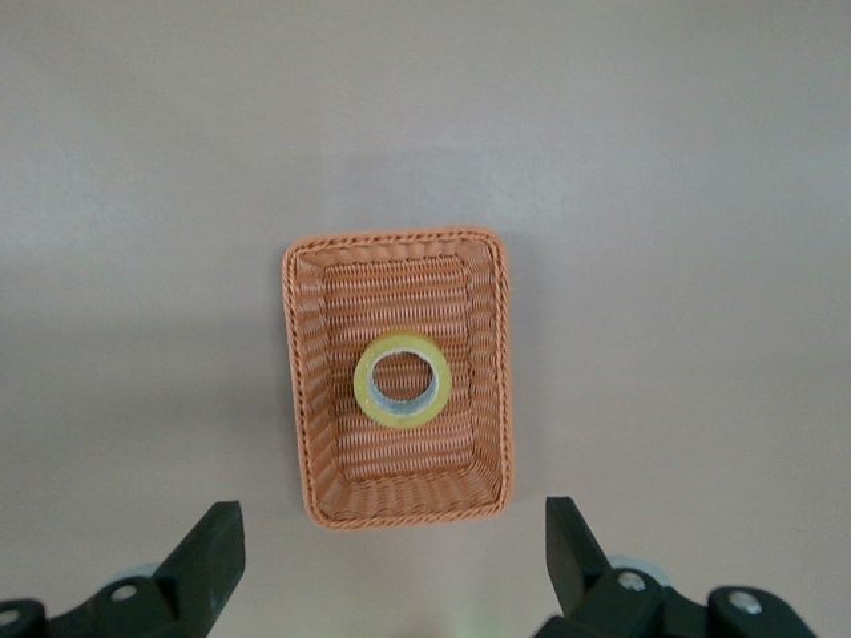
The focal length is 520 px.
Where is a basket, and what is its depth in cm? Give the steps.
Location: (355, 286)
Opposite edges: (392, 232), (411, 524)
Apparent size = sqrt((411 - 392)**2 + (524 - 232)**2) = 293 px
Real size ~ 34.0 cm
Depth = focal length * real size / apparent size = 520 * 34.0 / 293 = 60.3 cm
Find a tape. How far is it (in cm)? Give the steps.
Location: (394, 412)
Opposite edges: (354, 379), (451, 379)
Apparent size = 451 - 354 = 97 px
Real size ~ 11.2 cm
Depth = focal length * real size / apparent size = 520 * 11.2 / 97 = 60.0 cm
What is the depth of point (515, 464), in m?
0.66
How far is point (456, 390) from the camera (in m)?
0.64
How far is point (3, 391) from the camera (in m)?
0.61
